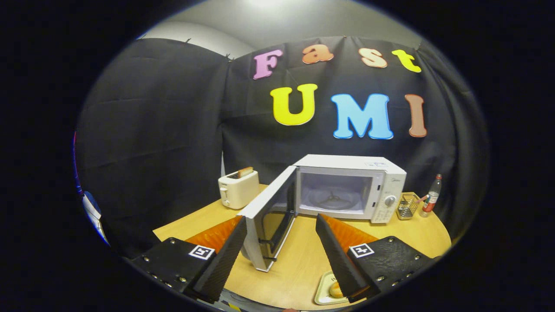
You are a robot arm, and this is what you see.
The depth at the toaster located at x=238, y=188 is 59.8 cm.
The desk located at x=299, y=260 appears at a camera distance of 30.2 cm.
Comparing the surface at x=185, y=223 and the microwave located at x=347, y=188, the more distant object is the microwave located at x=347, y=188.
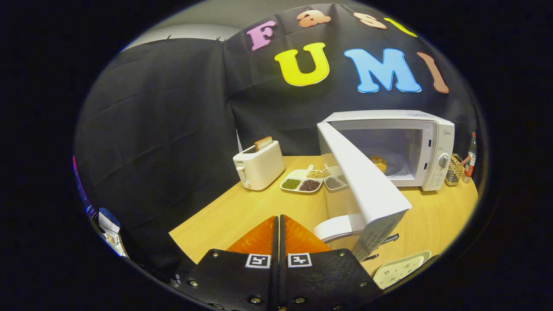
The depth at the desk located at x=242, y=212 is 42.9 cm.
The surface at x=296, y=73 appears at a camera distance of 63.7 cm.
Comparing the surface at x=200, y=135 and the surface at x=272, y=204, the more distant object is the surface at x=200, y=135.
